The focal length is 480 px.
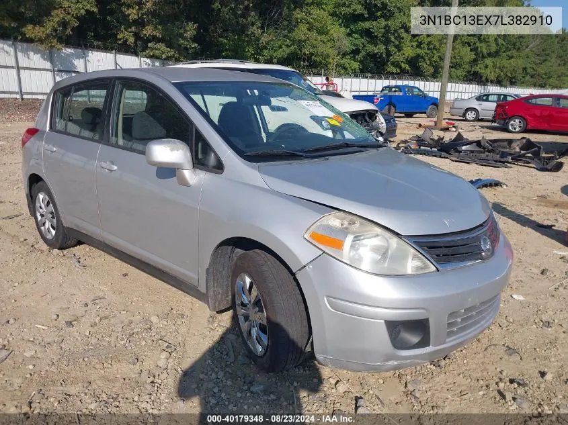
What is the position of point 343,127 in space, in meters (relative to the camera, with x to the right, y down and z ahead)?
(0.50, -0.71, 3.99)

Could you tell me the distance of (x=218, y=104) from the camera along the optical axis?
3.44 meters

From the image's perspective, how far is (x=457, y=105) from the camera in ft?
80.4

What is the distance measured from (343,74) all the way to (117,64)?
72.2 feet

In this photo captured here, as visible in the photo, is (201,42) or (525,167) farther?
(201,42)

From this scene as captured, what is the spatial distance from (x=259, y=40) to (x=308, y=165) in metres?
30.8

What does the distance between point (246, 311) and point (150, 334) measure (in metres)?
0.88

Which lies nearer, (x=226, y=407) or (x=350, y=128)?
(x=226, y=407)

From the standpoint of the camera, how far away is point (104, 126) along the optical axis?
3906mm

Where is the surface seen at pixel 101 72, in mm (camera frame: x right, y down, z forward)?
(-1595, -1225, 4219)

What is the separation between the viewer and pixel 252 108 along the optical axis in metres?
3.58

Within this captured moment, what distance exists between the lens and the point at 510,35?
59.0 meters

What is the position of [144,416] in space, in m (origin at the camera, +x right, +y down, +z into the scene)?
(-0.75, 1.10, 2.59)

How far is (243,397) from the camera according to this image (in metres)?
2.76

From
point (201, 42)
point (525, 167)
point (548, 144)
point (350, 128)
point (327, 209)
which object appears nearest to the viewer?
point (327, 209)

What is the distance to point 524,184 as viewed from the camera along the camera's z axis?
866cm

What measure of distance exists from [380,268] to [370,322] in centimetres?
27

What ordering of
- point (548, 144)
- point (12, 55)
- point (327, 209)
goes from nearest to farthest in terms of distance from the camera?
point (327, 209)
point (548, 144)
point (12, 55)

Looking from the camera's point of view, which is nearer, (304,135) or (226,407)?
(226,407)

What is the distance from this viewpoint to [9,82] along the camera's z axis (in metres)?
20.7

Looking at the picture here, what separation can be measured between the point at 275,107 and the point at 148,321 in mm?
1911

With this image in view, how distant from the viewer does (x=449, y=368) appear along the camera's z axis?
3.07m

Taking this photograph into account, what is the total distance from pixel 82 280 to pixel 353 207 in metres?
2.83
